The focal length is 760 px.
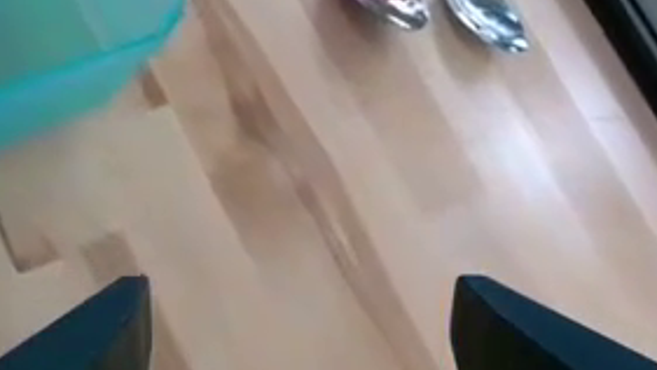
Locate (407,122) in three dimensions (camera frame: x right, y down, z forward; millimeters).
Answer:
(38, -30, 380)

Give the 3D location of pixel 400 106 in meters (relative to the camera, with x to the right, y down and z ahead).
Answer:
(0.034, -0.038, 0.381)

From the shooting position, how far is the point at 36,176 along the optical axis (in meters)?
0.290

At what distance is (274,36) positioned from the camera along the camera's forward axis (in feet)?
1.194

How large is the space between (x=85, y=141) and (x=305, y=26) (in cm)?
12.6

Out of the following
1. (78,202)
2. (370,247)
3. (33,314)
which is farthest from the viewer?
(370,247)

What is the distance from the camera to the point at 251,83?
349 mm

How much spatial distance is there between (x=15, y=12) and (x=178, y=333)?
15.1 centimetres

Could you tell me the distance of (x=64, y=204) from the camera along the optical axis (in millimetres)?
291

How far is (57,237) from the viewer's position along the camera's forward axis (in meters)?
0.286

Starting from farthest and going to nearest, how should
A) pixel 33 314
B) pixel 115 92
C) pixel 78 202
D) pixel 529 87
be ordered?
pixel 529 87 > pixel 115 92 > pixel 78 202 > pixel 33 314

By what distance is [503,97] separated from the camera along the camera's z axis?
1.356ft

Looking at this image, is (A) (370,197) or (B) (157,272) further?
(A) (370,197)

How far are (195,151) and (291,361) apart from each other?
0.097m

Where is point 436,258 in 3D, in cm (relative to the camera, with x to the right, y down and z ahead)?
(4.8, 3.4, 35.8)

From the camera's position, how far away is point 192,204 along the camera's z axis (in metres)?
0.315

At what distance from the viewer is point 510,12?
414 mm

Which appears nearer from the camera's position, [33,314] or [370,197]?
[33,314]

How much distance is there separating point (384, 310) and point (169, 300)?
9.6 centimetres

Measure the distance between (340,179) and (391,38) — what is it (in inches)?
3.45

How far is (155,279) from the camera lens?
0.297 metres

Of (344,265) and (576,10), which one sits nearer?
(344,265)

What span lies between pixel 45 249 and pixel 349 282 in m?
0.129
